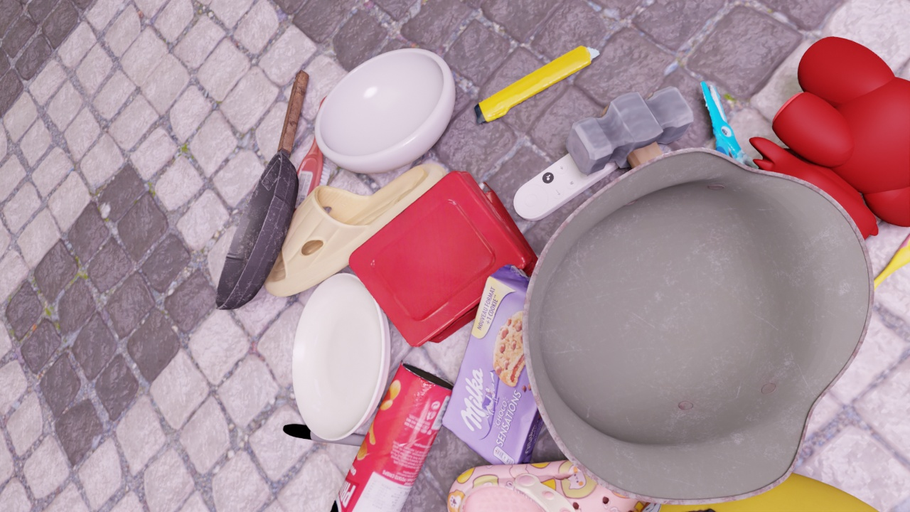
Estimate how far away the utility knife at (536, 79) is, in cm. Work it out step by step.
Edge pixels: (476, 118), (595, 49)
Actual size across the line of sight ~ 15.7 cm
Apparent size = sqrt((595 - 476)**2 + (118 - 49)**2) = 138 px
Focal length ~ 650 px
Distance = focal length * actual size / apparent size = 650 * 15.7 / 138 = 73.9 cm
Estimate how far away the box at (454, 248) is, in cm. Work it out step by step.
Edge pixels: (380, 307), (505, 207)
Actual size across the line of sight ~ 16.7 cm
Apparent size = sqrt((505 - 380)**2 + (307 - 207)**2) = 160 px
Distance = focal length * actual size / apparent size = 650 * 16.7 / 160 = 67.8 cm
